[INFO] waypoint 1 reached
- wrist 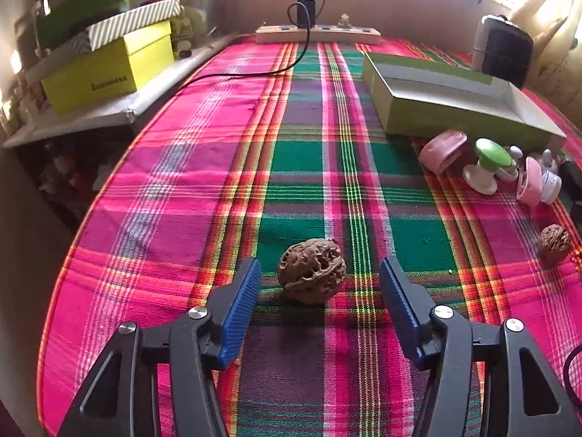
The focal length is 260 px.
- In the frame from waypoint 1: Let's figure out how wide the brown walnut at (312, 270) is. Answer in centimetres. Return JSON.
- {"value_cm": 3.0}
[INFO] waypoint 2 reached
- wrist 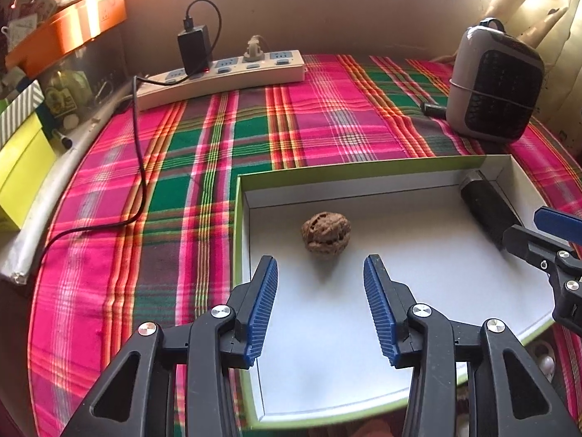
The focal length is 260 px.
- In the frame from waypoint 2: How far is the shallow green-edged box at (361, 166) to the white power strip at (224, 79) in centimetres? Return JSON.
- {"value_cm": 24.3}
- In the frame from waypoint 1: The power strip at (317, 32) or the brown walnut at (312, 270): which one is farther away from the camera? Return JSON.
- {"value": "power strip"}
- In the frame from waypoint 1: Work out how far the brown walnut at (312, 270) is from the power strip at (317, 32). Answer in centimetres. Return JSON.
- {"value_cm": 48.5}
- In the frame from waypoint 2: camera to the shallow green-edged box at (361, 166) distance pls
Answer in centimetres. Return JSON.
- {"value_cm": 17.3}
